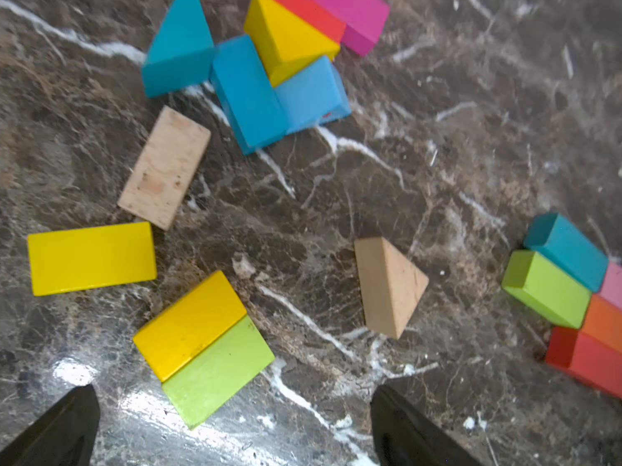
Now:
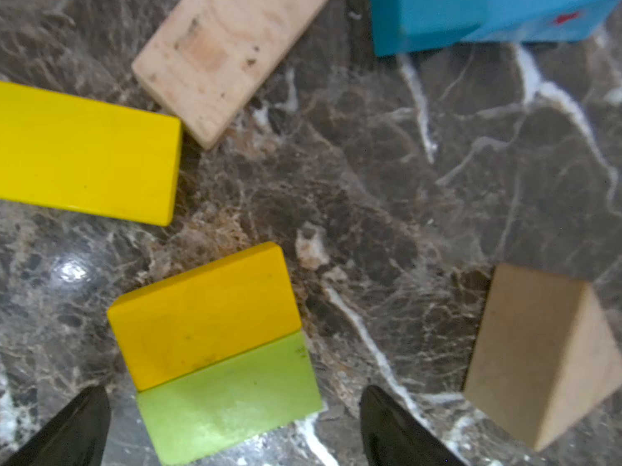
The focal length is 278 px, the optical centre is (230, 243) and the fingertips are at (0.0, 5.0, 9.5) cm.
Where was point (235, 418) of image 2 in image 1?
[224, 382]
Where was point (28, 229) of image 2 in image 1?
[73, 308]
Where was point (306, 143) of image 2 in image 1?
[221, 210]
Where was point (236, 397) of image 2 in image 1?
[221, 367]
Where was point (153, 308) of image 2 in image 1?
[158, 329]
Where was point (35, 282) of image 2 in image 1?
[83, 339]
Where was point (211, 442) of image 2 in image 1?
[213, 403]
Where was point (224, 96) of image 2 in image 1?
[168, 203]
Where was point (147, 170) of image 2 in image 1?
[137, 252]
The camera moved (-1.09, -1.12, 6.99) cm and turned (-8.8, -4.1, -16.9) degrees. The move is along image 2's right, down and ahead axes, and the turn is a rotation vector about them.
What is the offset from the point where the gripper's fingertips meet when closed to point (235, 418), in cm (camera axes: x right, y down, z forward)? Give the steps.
Match in image 1: (224, 382)
Lens distortion: small
Corrected for the turn = (224, 382) rotated by (8.8, 4.1, 16.9) degrees = (212, 328)
Shift in y = 328 - 418 = -90 px
Pixels from centre = 328 - 243 = 85 px
Depth = (focal length * move down - pixels from centre * move ahead) / shift = (278 * (-1.12) - 85 * 6.99) / (-90) = (-311.36 - 594.15) / (-90) = -905.51 / (-90) = 10.1 cm
Right of the camera ~ 0.2 cm
Down from the camera ~ 6.0 cm
Offset = (right, down, depth) - fingertips = (0.2, 6.0, 10.1) - (0.0, 5.0, 9.5) = (0.2, 1.0, 0.6) cm
Would closing now pinch that exact spot? maybe
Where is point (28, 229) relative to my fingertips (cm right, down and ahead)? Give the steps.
Match in image 1: (73, 308)
Lens distortion: small
Corrected for the turn = (73, 308) rotated by (8.8, 4.1, 16.9) degrees = (94, 220)
Shift in x = 94 - 28 = 66 px
Pixels from centre = 94 - 230 = -136 px
Depth = (focal length * move right - pixels from centre * move ahead) / shift = (278 * (-1.09) - (-136) * 6.99) / 66 = (-303.02 - (-950.64)) / 66 = 647.62 / 66 = 9.8 cm
Right of the camera = (x - centre x) * depth / focal length = (28 - 230) * 9.8 / 278 = -7.1 cm
Down from the camera = (y - centre y) * depth / focal length = (229 - 243) * 9.8 / 278 = -0.5 cm
Offset = (right, down, depth) - fingertips = (-7.1, -0.5, 9.8) - (0.0, 5.0, 9.5) = (-7.1, -5.5, 0.3) cm
Would closing now pinch that exact spot? no
